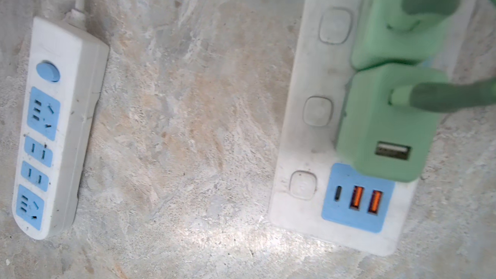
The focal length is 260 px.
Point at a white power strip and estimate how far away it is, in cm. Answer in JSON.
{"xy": [67, 61], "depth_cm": 20.4}
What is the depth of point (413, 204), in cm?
17.2
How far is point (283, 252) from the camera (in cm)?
20.7
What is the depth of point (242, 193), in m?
0.209
